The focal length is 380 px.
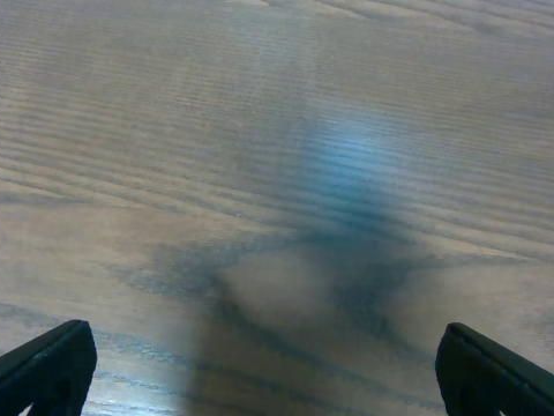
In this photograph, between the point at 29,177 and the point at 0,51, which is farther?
the point at 0,51

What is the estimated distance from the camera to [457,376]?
0.087m

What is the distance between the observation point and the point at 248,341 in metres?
0.186

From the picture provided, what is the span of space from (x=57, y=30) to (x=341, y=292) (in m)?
0.267

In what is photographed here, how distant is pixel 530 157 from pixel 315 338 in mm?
180

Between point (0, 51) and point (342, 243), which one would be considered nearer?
point (342, 243)

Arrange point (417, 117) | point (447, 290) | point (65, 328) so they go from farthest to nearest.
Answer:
point (417, 117), point (447, 290), point (65, 328)

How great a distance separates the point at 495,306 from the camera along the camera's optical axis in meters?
0.201

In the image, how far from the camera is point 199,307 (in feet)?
0.626

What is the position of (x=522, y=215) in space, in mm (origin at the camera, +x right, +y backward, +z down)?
(144, -225, 4)

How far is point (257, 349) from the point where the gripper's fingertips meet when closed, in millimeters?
96

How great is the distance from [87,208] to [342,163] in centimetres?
15.2

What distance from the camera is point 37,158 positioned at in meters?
0.219

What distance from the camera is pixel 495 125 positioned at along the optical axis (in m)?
0.251

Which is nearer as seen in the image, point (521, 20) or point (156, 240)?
point (156, 240)

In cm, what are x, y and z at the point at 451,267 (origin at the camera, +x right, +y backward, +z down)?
(9.6, -20.9, 3.3)

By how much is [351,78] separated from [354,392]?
196mm

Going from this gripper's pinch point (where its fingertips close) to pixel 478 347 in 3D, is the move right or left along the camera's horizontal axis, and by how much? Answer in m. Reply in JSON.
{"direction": "right", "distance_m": 0.047}

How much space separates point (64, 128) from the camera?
9.03 inches

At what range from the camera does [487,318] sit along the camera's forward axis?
0.199 metres

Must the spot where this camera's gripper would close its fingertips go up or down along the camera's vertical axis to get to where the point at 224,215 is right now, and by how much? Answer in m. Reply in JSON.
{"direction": "up", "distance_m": 0.030}

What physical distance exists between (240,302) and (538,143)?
215 mm

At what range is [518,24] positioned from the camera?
29.3cm

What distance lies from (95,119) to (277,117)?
0.117 metres

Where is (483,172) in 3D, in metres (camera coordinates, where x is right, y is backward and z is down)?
(0.127, -0.235, -0.022)

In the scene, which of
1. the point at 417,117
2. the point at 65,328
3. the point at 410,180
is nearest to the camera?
the point at 65,328

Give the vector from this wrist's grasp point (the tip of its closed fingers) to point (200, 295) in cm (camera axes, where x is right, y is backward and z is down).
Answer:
(-3.5, -9.8, 1.1)
